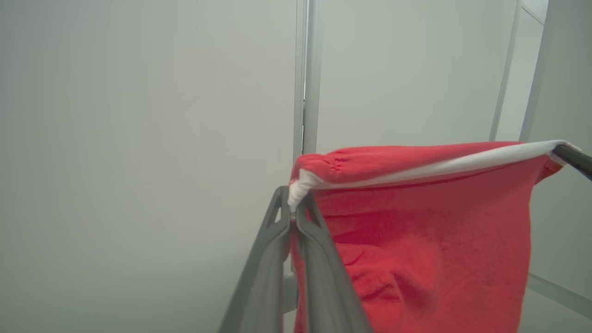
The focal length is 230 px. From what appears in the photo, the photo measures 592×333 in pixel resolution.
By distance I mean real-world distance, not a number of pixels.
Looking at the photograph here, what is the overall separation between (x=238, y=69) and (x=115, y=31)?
232 mm

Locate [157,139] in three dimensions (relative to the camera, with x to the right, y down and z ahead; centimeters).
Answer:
(-29.3, -7.9, 47.0)

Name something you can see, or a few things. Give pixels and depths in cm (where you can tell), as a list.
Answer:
- red garment (416, 241)
- grey metal post (309, 74): 60.1 cm

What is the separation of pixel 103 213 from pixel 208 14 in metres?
0.463

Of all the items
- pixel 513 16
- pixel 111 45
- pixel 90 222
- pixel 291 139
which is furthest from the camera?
pixel 513 16

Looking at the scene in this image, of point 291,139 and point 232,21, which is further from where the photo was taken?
point 291,139

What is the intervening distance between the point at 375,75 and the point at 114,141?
695 millimetres

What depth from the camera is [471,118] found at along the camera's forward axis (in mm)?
986

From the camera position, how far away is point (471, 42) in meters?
0.849

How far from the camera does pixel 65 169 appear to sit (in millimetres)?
405

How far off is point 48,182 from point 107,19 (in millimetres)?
315

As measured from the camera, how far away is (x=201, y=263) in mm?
579

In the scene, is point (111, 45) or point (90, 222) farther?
point (90, 222)

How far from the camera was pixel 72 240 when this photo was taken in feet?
1.424

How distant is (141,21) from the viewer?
0.407 meters

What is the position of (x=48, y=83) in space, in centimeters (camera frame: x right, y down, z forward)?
(-43.0, -16.2, 36.4)

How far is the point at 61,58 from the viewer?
36.5 centimetres

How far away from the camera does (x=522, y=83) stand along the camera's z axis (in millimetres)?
1036
